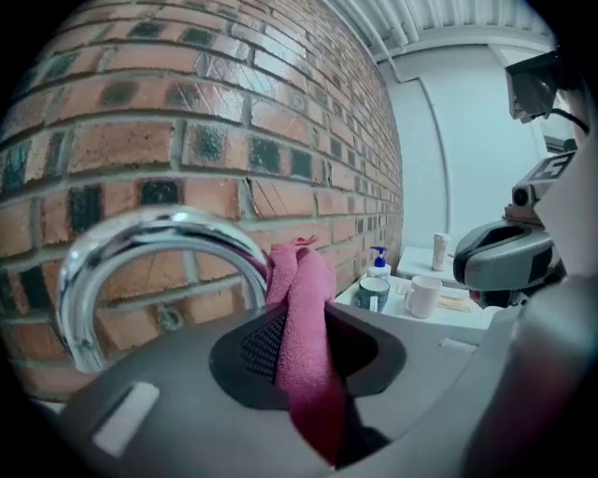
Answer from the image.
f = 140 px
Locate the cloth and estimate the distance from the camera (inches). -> (304, 317), 3.2 in
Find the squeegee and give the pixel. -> Not found.
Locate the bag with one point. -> Bag not visible.
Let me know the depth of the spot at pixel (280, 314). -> 3.2 in.
